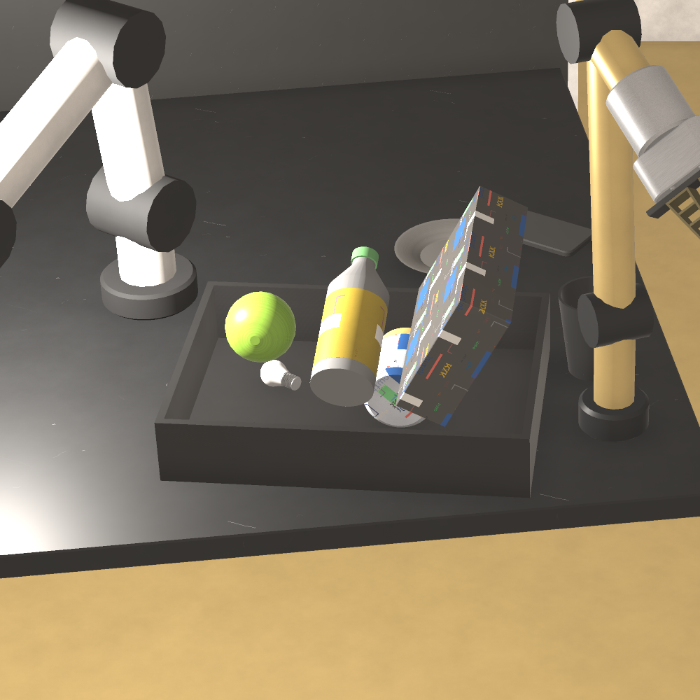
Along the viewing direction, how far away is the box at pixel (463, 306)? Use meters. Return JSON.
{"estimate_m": 2.48}
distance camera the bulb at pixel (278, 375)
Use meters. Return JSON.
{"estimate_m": 2.73}
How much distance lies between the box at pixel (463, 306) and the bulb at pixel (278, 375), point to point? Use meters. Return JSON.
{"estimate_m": 0.33}
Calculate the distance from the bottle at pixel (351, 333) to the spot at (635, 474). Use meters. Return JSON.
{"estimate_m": 0.34}
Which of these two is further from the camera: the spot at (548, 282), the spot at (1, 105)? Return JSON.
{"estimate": "spot at (1, 105)"}
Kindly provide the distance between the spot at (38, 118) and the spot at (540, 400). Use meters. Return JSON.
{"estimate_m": 0.63}
